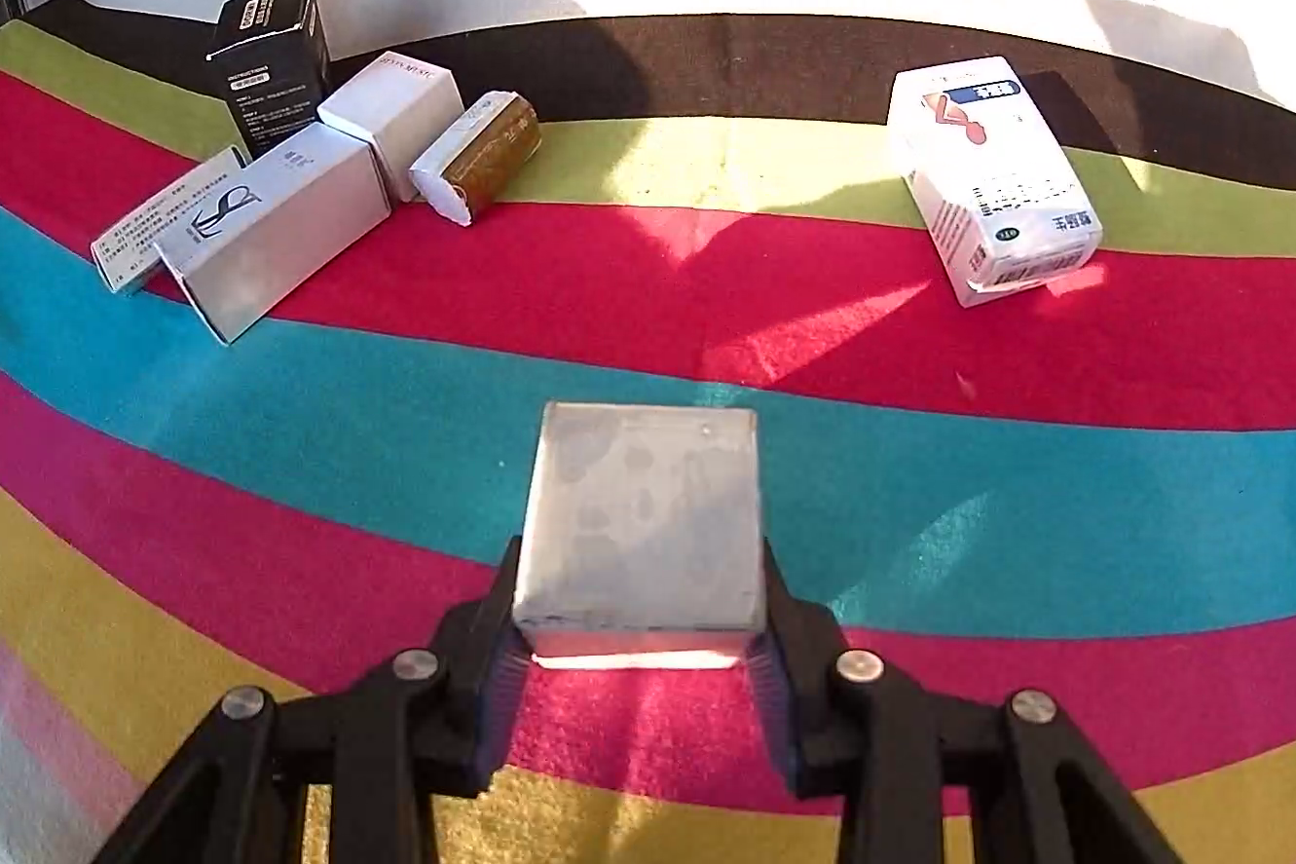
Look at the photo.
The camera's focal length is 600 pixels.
depth reading for the plain grey-white cardboard box located at (647, 515)	10.1 cm
